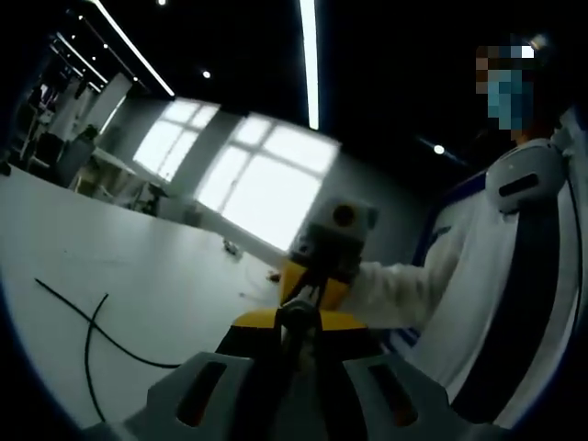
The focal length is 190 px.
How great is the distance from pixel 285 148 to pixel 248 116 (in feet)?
3.124

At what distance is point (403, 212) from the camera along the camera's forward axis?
94.09 inches

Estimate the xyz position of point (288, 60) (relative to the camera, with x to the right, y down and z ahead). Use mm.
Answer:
(-107, -1986, 1781)

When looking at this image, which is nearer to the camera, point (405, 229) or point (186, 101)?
point (405, 229)

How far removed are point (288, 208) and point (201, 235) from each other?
1268 mm

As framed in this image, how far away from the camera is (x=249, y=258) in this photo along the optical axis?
1.855 m

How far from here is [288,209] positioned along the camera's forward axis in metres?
2.584

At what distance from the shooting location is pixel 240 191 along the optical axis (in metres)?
2.677

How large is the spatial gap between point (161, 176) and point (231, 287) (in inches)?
119.46

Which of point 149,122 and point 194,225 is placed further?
point 149,122

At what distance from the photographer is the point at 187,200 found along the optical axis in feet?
8.762

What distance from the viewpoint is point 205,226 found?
2.637 m

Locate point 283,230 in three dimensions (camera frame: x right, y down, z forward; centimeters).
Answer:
(-17.5, 11.0, 255.7)

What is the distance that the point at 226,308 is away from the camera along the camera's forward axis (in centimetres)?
66.0

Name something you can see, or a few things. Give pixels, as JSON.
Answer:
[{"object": "cable", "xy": [92, 322]}]

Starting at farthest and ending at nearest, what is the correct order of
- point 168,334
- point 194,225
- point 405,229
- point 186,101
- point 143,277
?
point 186,101, point 194,225, point 405,229, point 143,277, point 168,334

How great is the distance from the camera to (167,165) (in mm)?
2814

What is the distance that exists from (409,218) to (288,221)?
1681mm
